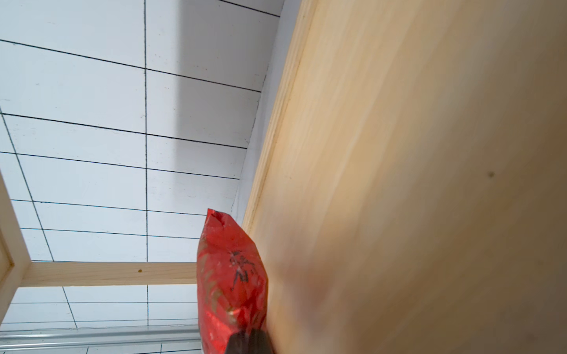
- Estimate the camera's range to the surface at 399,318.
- About 81 millimetres
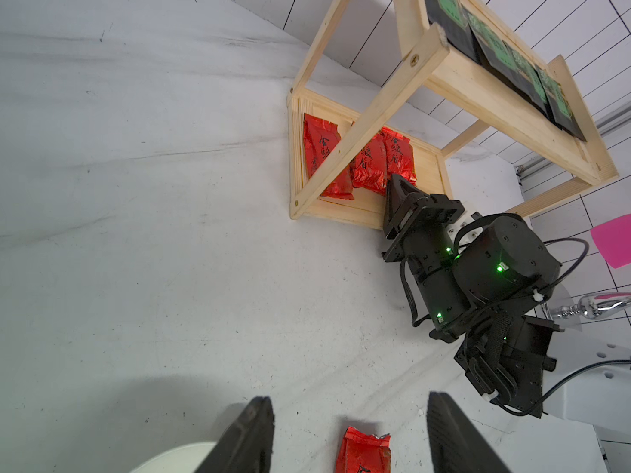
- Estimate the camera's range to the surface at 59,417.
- About 206 millimetres
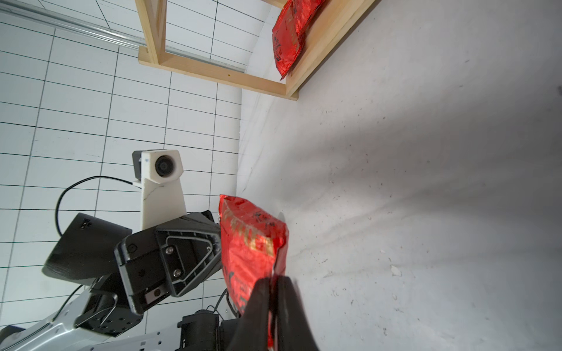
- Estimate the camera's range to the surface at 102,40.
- About 663 millimetres
